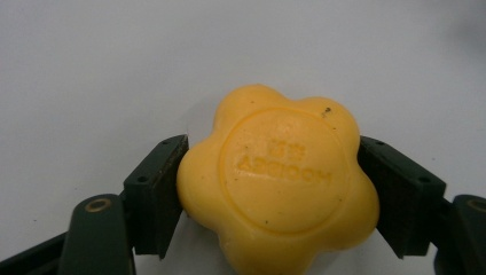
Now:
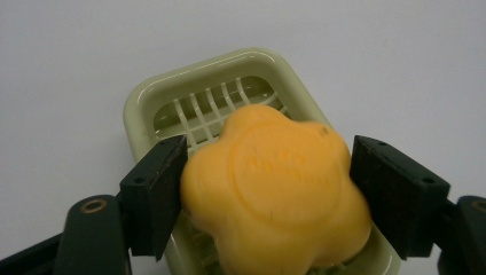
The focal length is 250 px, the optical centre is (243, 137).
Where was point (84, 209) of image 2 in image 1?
on the gripper
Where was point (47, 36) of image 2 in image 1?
out of view
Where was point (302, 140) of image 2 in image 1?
moved
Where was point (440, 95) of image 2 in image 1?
out of view
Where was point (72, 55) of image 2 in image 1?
out of view
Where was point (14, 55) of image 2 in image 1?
out of view
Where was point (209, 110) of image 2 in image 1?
out of view
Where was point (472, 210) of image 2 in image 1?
on the gripper
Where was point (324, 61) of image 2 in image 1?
out of view
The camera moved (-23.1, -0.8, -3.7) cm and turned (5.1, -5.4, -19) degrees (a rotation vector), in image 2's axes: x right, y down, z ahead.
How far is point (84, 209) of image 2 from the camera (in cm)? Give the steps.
In image 1: it moves with the camera, so can't triangulate
Depth by eye: about 6.3 cm
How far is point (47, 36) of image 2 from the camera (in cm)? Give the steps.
In image 1: out of view, so can't triangulate
Depth by eye: about 16.3 cm
